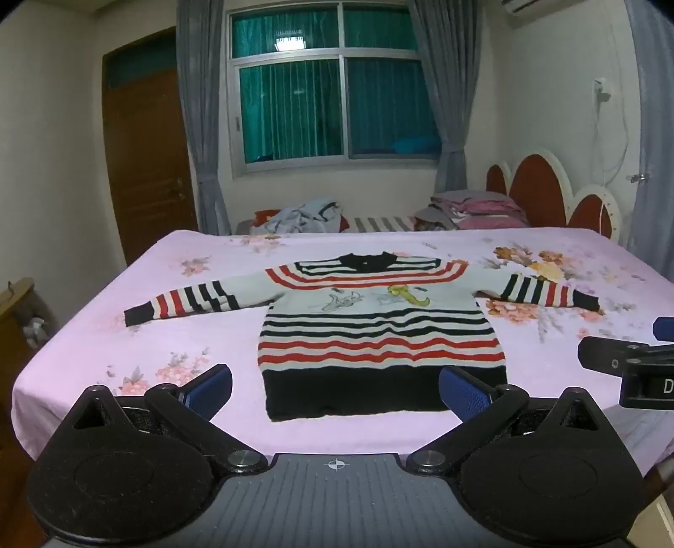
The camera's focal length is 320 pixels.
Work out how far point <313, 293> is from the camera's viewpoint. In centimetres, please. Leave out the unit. 69.0
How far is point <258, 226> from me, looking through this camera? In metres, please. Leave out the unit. 1.918
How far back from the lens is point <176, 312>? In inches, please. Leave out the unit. 24.2
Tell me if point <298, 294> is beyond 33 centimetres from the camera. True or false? true
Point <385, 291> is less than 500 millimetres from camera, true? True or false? false
